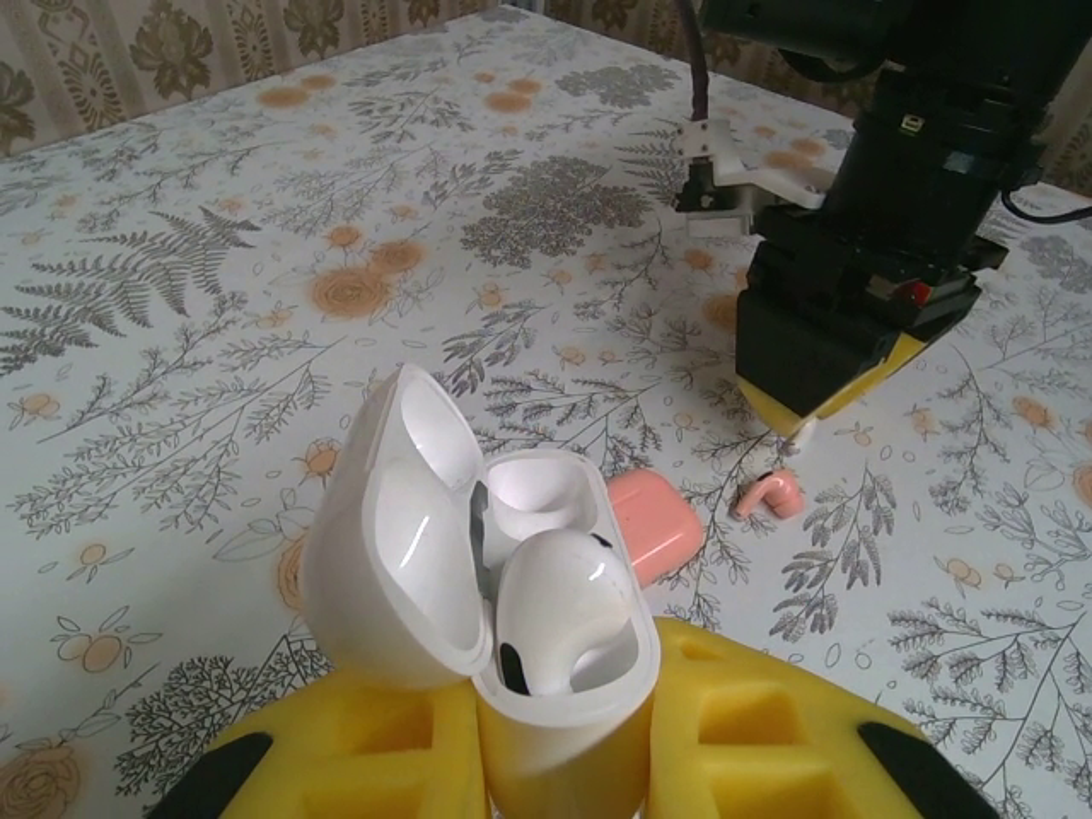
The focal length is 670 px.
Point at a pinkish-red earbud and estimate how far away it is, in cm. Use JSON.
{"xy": [778, 487], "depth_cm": 28.4}
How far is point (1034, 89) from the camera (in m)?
0.215
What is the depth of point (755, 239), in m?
0.447
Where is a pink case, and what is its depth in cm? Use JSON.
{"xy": [661, 528], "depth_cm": 25.6}
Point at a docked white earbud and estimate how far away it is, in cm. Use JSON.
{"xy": [567, 592], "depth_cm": 7.1}
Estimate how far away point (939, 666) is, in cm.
24.8
